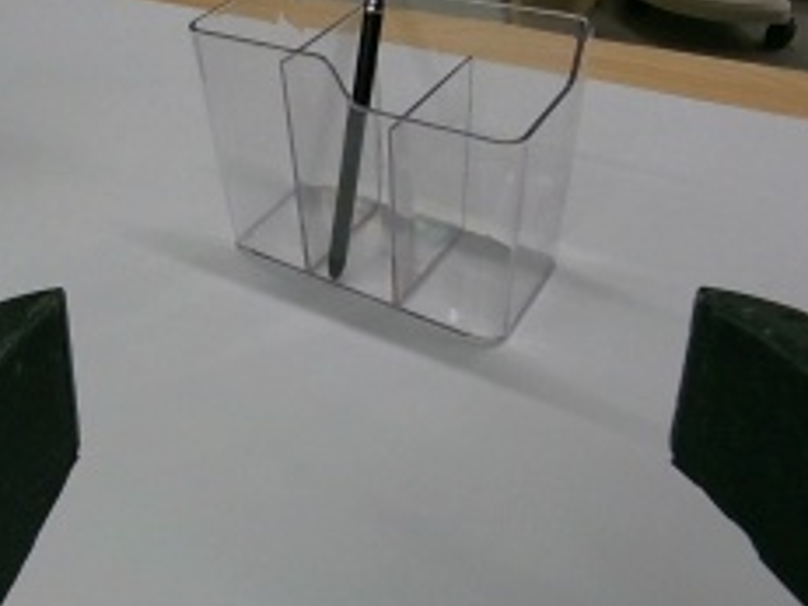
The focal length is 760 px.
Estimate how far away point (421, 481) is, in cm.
23.6
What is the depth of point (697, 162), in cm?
35.0
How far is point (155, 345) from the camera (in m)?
0.29
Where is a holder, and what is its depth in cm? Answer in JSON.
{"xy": [417, 271], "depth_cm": 27.4}
